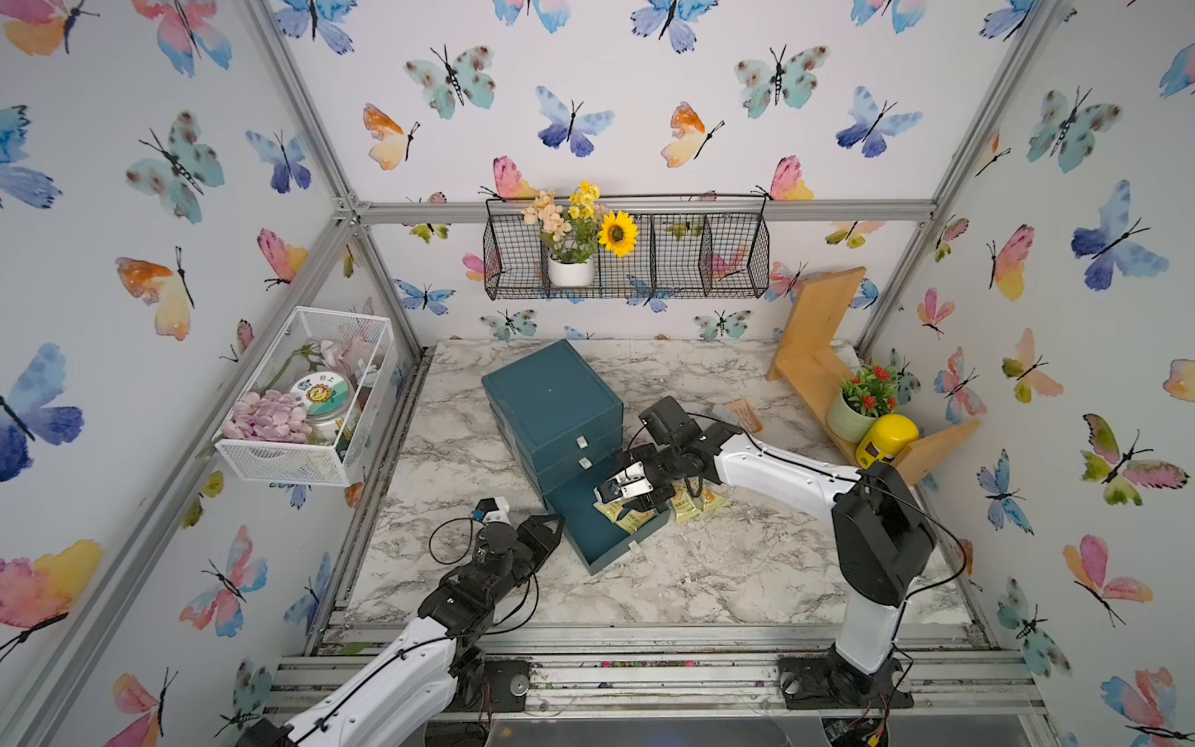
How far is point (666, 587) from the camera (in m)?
0.854
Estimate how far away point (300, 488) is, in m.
0.846
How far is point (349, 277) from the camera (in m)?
0.986
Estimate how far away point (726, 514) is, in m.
0.941
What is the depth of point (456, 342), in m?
1.251
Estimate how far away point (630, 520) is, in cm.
91.4
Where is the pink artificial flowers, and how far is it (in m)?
(272, 414), 0.606 m
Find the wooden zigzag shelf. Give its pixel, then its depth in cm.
(809, 371), 109.6 cm
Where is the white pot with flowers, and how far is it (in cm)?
(577, 242), 92.7 cm
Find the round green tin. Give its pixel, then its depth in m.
(326, 396), 0.666 m
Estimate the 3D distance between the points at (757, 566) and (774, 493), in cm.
36.0
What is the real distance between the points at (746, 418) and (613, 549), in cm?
46.1
